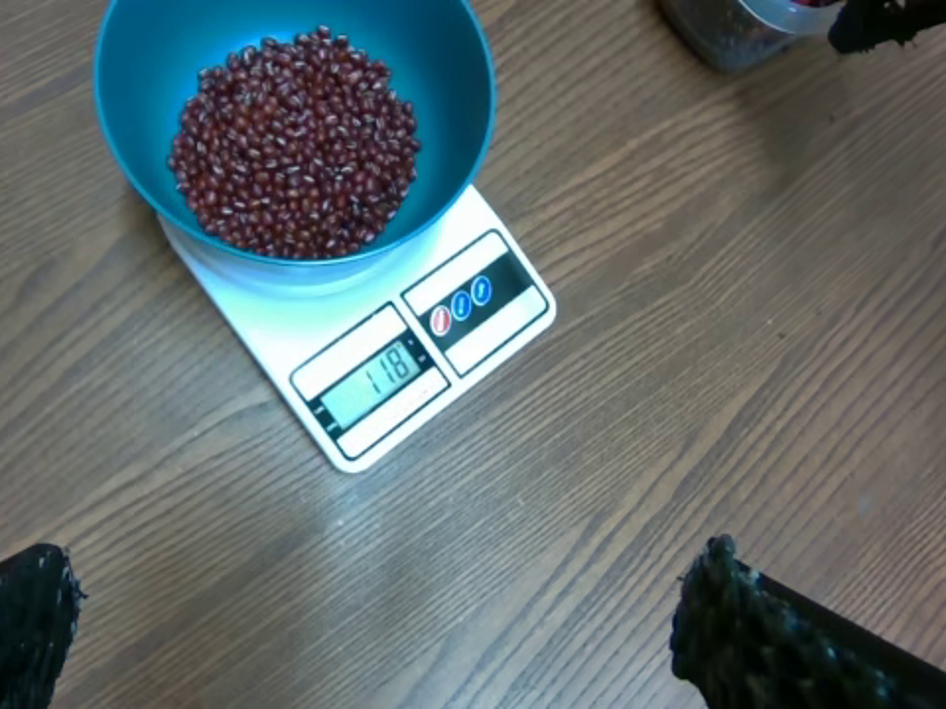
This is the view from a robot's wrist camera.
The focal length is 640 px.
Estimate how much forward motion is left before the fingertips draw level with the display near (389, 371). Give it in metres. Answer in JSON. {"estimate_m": 0.225}
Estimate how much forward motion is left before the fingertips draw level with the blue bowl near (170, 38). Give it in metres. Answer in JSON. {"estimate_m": 0.260}
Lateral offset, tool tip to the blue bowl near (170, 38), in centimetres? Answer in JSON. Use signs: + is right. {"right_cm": -10.2}
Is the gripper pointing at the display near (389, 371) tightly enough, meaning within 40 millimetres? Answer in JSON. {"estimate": false}
